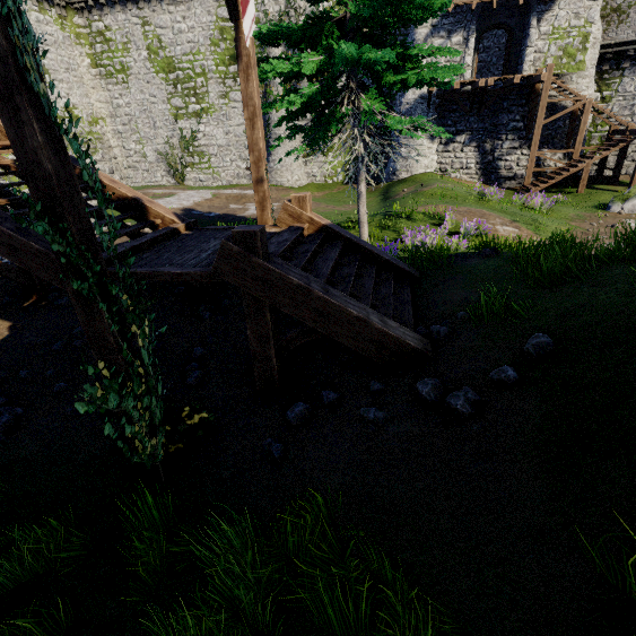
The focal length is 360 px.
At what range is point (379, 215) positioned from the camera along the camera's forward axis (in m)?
15.1

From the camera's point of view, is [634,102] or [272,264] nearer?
[272,264]

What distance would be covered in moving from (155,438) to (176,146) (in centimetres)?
3223

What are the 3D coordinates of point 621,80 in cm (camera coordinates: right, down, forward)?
(1870, -1459, 2306)

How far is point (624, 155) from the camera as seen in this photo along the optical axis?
21282 millimetres

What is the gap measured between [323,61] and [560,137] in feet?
67.2

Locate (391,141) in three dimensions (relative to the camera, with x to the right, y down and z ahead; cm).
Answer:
(198, -476, 995)

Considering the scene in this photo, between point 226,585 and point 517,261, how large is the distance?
6.75 metres

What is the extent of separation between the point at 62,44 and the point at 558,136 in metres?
35.1

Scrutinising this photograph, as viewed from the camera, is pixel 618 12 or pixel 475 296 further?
pixel 618 12

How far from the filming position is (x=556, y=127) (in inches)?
892

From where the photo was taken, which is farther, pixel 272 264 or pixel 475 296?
pixel 475 296

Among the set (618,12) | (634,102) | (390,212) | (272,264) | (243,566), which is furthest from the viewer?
(634,102)

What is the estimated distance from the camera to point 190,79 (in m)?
28.2

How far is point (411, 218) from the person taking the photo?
47.6ft

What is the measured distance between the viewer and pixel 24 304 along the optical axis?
976 centimetres

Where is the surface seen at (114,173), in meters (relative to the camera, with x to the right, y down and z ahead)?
(-17.58, -12.47, 31.23)

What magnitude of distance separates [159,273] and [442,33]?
2509 cm

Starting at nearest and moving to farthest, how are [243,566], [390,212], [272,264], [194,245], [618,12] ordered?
[243,566]
[272,264]
[194,245]
[390,212]
[618,12]

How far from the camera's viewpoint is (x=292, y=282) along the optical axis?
4.76 metres

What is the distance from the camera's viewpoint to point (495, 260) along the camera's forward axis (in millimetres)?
7260

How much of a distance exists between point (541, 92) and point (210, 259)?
23741 mm

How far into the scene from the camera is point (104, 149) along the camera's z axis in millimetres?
30453
